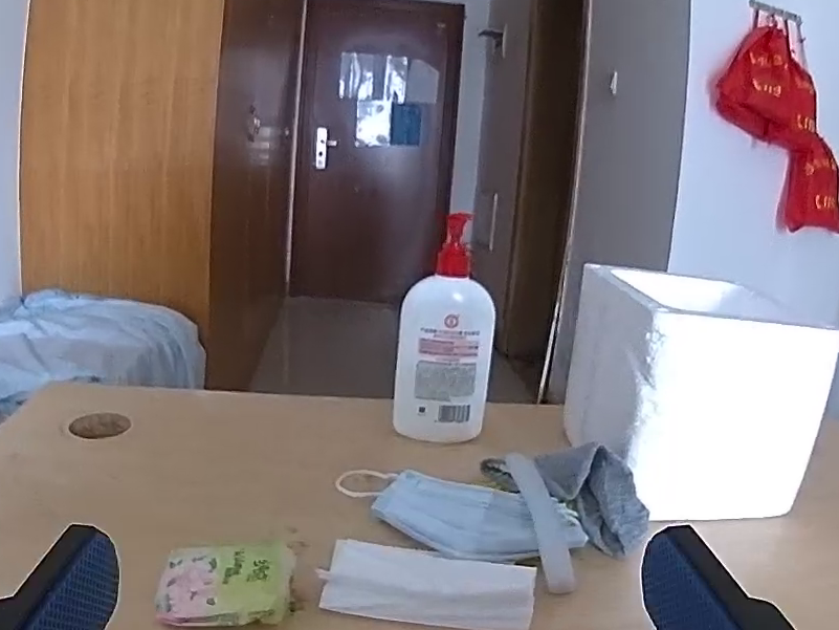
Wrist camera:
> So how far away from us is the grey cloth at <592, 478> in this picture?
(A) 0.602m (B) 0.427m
(B) 0.427m
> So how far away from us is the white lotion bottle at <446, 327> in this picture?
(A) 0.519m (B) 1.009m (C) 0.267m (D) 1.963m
(A) 0.519m
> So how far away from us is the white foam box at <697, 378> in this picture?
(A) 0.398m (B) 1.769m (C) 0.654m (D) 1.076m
(A) 0.398m
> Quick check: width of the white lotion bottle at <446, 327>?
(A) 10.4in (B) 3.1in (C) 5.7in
(B) 3.1in
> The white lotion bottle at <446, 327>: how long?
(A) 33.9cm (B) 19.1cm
(B) 19.1cm
